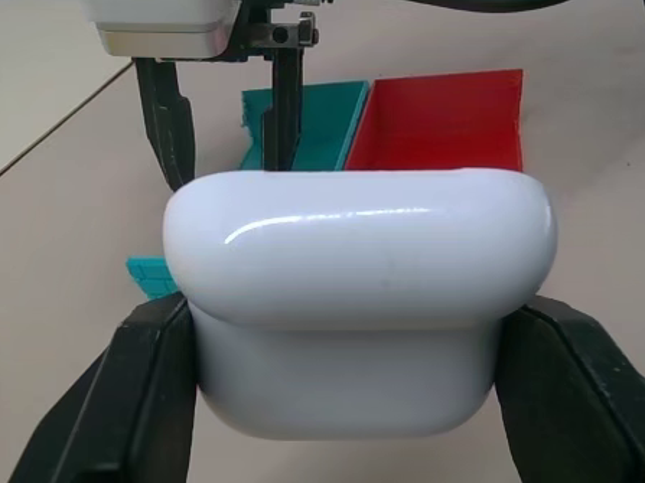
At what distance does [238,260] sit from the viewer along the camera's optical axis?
0.071 meters

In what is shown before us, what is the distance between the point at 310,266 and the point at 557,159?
242 mm

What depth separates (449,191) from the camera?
0.075m

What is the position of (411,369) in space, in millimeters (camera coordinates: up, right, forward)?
(-19, 13, 86)

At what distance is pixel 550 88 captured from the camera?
1.111ft

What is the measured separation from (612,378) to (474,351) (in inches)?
0.83

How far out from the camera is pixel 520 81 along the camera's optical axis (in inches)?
11.21

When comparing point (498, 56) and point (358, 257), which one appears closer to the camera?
point (358, 257)

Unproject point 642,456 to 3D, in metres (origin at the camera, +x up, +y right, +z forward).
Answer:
(-0.023, 0.034, 0.061)

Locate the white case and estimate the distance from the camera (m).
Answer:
(360, 297), 0.072 m

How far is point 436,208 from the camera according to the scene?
0.240 ft

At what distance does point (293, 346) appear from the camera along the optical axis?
0.083m

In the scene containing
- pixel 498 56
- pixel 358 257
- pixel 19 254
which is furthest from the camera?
pixel 498 56

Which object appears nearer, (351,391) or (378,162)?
(351,391)

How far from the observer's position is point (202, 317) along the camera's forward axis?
0.084 m

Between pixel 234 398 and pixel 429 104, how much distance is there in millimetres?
242

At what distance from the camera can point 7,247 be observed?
29.1 centimetres

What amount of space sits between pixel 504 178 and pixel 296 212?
1.10 inches
